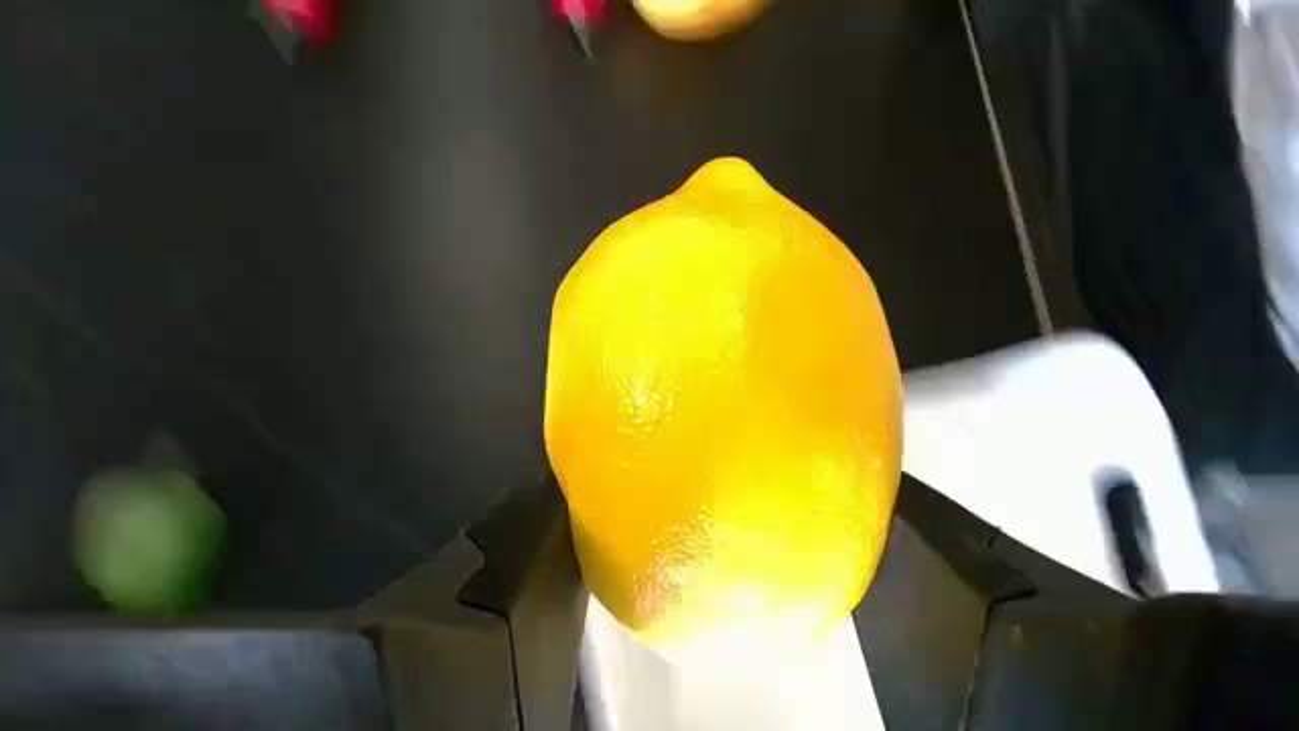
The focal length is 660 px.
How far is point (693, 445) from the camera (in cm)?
7.2
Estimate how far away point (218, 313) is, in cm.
22.6
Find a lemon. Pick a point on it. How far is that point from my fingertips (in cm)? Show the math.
Where the fingertips would meet: at (714, 486), depth ≈ 11.0 cm
Lemon: at (723, 378), depth ≈ 7.2 cm
Ahead = object depth - fingertip depth = 7.2 - 11.0 = -3.8 cm
Right of the fingertips ≈ -0.3 cm
Down from the fingertips ≈ -1.8 cm
Distance = √(ahead² + right² + down²) = √((-3.8)² + (-0.3)² + (-1.8)²) = 4.2 cm
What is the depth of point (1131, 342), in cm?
32.7
